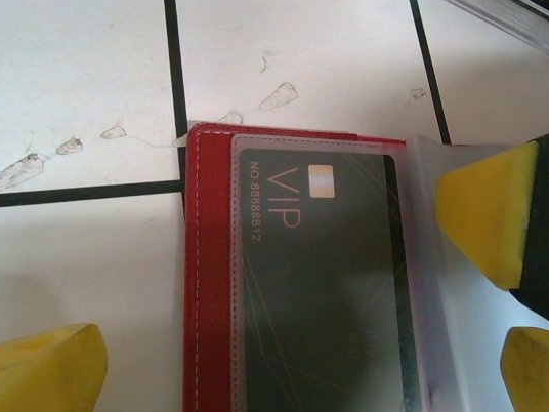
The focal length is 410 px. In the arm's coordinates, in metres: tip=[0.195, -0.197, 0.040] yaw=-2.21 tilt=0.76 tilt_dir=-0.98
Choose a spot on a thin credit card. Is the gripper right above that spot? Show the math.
Thin credit card: pixel (331, 369)
Where the gripper would land: (278, 337)
Offset right in the image ≈ 0.016 m
Offset up in the image ≈ -0.009 m
Image right, in the arm's axes = (cos(yaw), sin(yaw)) = (cos(-2.21), sin(-2.21)) = (-0.597, -0.803)
Image up, in the arm's axes = (-sin(yaw), cos(yaw)) = (0.803, -0.597)
Move = offset right * image right + offset up * image up = 0.016 * (-0.597, -0.803) + (-0.009) * (0.803, -0.597) = (-0.017, -0.007) m
Target = tip + move = (0.195, -0.197) + (-0.017, -0.007) = (0.178, -0.204) m
Distance to move = sqrt((-0.017)^2 + (-0.007)^2) = 0.018 m
Lined up (within 0.02 m)? 0.018 < 0.02, so yes
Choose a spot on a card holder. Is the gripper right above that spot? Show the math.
Card holder: pixel (460, 333)
Where the gripper would land: (278, 337)
Offset right in the image ≈ 0.058 m
Offset up in the image ≈ -0.001 m
Image right, in the arm's axes = (cos(yaw), sin(yaw)) = (cos(-2.21), sin(-2.21)) = (-0.597, -0.803)
Image up, in the arm's axes = (-sin(yaw), cos(yaw)) = (0.803, -0.597)
Move = offset right * image right + offset up * image up = 0.058 * (-0.597, -0.803) + (-0.001) * (0.803, -0.597) = (-0.035, -0.046) m
Target = tip + move = (0.195, -0.197) + (-0.035, -0.046) = (0.160, -0.243) m
Distance to move = sqrt((-0.035)^2 + (-0.046)^2) = 0.058 m
Lined up (within 0.02 m)? 0.058 >= 0.02, so no
